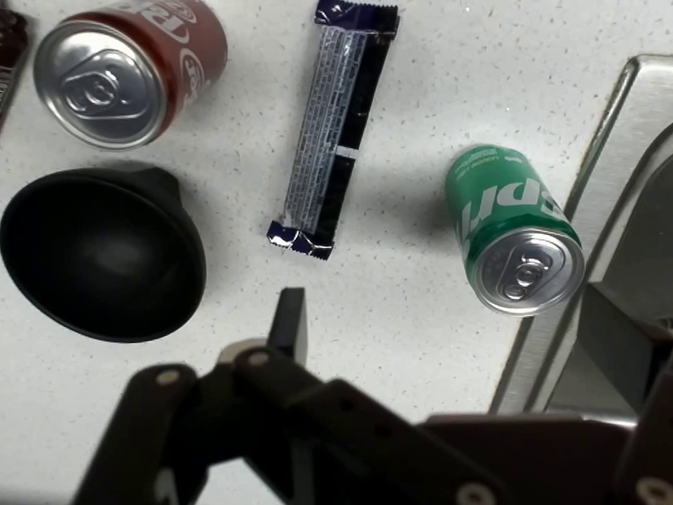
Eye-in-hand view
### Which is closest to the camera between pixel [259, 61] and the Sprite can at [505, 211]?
Sprite can at [505, 211]

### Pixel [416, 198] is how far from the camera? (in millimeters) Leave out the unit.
343

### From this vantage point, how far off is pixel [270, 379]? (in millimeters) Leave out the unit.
109

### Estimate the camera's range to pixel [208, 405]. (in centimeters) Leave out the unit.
11.2

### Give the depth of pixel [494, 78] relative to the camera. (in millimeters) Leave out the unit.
302

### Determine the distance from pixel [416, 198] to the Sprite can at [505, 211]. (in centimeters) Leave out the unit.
10.2

